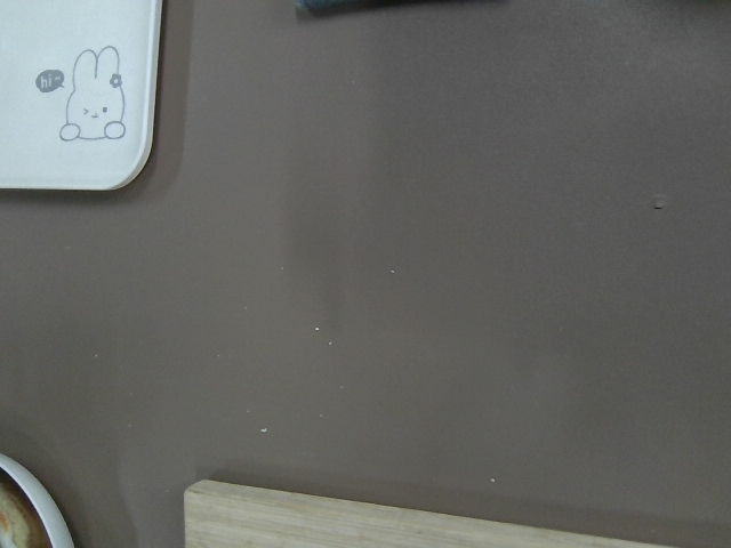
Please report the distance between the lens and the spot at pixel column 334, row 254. Roughly 12 in from the viewpoint.
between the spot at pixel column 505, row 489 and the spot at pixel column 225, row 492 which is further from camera The spot at pixel column 225, row 492 is the more distant one.
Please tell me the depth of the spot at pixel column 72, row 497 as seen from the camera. I'd say 14 in.
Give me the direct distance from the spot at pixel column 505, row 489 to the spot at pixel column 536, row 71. I get 8 in.
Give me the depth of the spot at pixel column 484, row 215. Looks like 11 in.
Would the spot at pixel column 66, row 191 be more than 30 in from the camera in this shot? No
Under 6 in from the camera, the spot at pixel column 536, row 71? No
